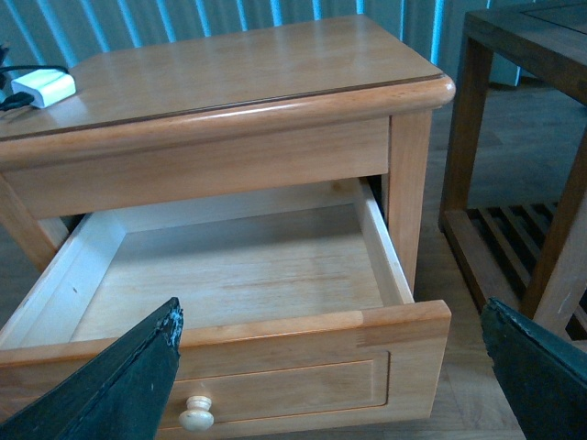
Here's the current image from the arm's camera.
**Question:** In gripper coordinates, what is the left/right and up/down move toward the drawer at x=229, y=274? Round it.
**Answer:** The in-plane displacement from the gripper axis to the drawer at x=229, y=274 amounts to 0.08 m left and 0.20 m down.

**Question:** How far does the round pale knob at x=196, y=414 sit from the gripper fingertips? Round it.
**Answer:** Distance from the claw tips to the round pale knob at x=196, y=414 is estimated at 0.21 m.

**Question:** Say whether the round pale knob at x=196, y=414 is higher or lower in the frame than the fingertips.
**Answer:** The round pale knob at x=196, y=414 is lower in the frame.

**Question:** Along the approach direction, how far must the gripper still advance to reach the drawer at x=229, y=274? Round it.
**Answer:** The remaining forward travel before the fingers are even with the drawer at x=229, y=274 is 0.27 m.

